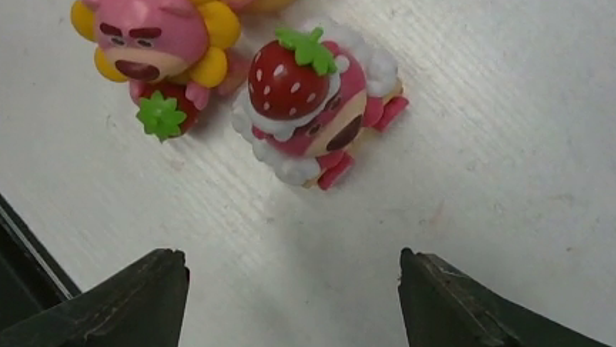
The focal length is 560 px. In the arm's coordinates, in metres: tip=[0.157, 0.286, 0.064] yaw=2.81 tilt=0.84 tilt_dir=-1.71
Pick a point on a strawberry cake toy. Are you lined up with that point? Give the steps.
Strawberry cake toy: pixel (324, 87)
Going straight down, the gripper lands at: (319, 214)
Error right in the picture ≈ 0.011 m
Error up in the picture ≈ 0.040 m
Picture right, in the arm's axes = (cos(yaw), sin(yaw)) = (cos(2.81), sin(2.81)) = (-0.946, 0.326)
Picture up, in the arm's axes = (-sin(yaw), cos(yaw)) = (-0.326, -0.946)
Move = error right × picture right + error up × picture up = 0.011 × (-0.946, 0.326) + 0.040 × (-0.326, -0.946) = (-0.023, -0.034) m
New position = tip + move = (0.157, 0.286) + (-0.023, -0.034) = (0.134, 0.252) m
Length of the move = √((-0.023)² + (-0.034)²) = 0.041 m
Lined up (within 0.02 m)? 0.041 ≥ 0.02, so no
